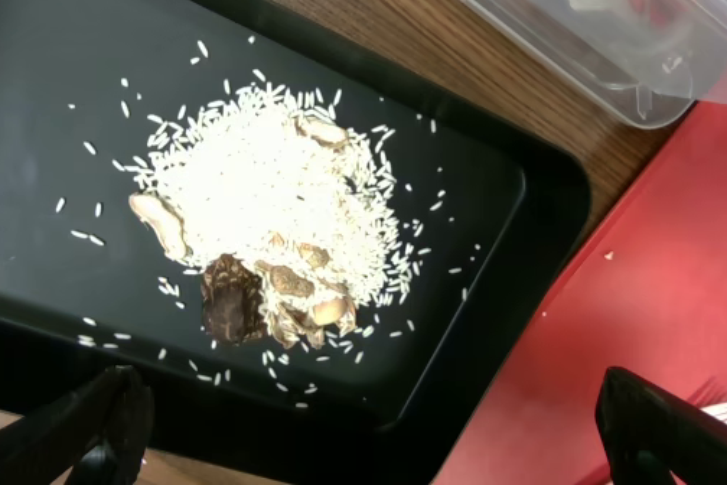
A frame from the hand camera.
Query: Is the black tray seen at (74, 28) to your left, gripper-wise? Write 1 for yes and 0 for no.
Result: 1
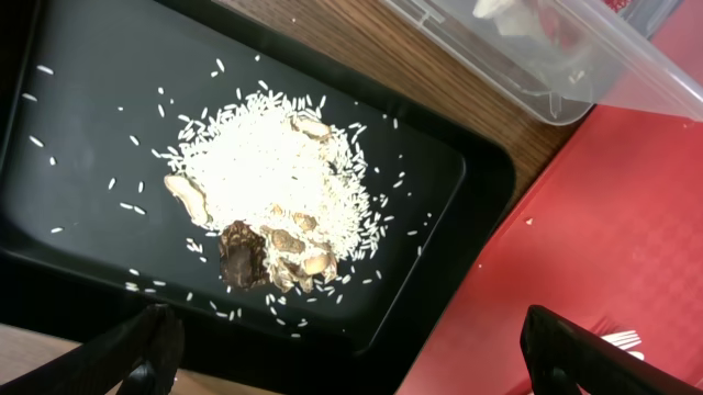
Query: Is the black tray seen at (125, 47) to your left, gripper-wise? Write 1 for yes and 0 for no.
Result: 1
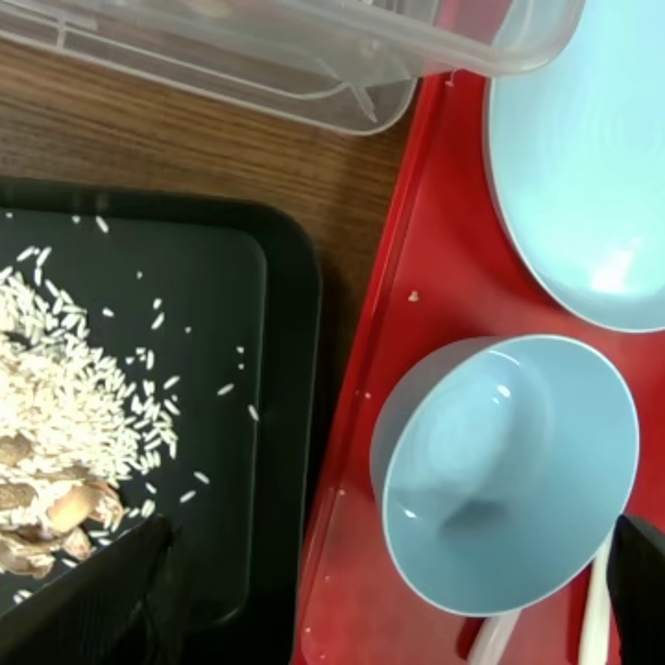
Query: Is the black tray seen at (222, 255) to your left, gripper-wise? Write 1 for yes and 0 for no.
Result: 1
